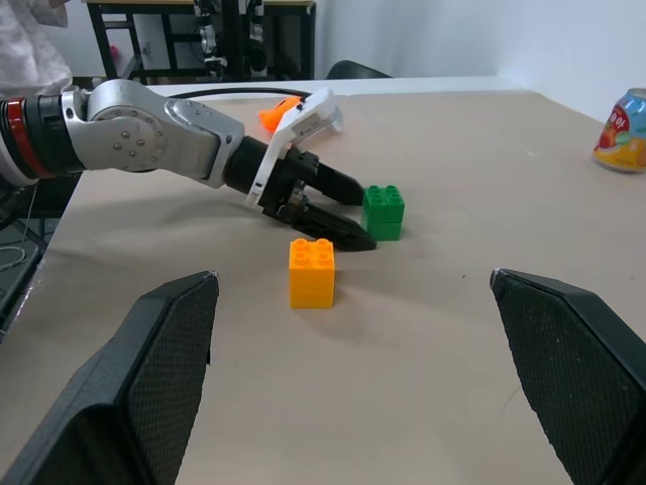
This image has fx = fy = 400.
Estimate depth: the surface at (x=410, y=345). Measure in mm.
256
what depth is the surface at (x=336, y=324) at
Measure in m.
0.270
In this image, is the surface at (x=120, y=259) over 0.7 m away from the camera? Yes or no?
No
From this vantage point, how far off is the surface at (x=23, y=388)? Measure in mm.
224
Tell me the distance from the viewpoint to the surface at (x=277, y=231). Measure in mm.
358
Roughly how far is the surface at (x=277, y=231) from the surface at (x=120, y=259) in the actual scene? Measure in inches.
5.1
